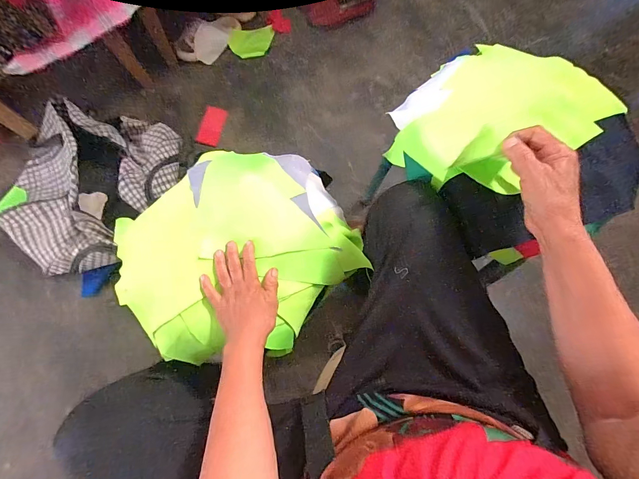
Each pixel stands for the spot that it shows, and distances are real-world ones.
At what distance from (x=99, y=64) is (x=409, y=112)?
0.895m

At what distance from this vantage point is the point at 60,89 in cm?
86.9

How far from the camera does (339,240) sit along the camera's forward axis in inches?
21.40

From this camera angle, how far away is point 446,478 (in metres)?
0.239

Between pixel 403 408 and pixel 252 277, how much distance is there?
0.900 feet

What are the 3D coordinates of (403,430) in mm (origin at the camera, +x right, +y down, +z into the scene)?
(85, 192, 334)

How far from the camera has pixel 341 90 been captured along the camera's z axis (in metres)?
1.052

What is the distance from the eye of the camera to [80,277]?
840mm

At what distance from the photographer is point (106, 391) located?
1.454 feet

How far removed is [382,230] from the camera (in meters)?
0.464

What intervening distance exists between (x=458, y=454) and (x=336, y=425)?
0.160m

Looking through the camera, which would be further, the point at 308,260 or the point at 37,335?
the point at 37,335

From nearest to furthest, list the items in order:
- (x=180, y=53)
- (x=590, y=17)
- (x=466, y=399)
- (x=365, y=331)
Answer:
(x=466, y=399) → (x=365, y=331) → (x=180, y=53) → (x=590, y=17)

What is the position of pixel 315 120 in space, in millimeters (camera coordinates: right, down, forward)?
(-11, -363, 1009)

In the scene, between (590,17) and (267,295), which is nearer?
(267,295)

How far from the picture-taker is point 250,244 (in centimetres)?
52.2

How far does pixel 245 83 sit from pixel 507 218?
908 millimetres

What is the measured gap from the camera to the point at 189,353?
1.722ft

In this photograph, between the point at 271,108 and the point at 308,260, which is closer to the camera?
the point at 308,260

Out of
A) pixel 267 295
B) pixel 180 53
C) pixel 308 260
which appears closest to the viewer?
pixel 267 295

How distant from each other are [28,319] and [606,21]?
6.807 feet

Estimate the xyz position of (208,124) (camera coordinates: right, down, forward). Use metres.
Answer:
(-0.337, -0.350, 1.005)

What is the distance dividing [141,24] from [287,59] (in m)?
0.422
